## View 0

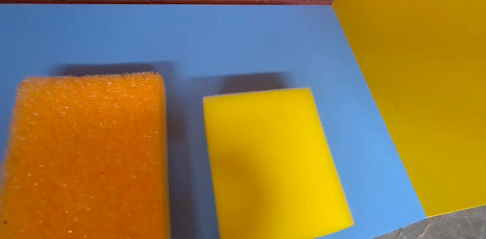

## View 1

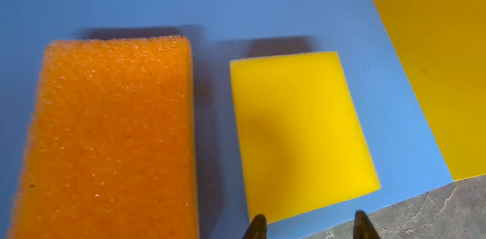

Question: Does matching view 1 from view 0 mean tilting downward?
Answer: yes

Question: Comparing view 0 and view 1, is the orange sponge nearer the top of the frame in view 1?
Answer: yes

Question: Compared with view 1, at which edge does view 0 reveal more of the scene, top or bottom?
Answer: top

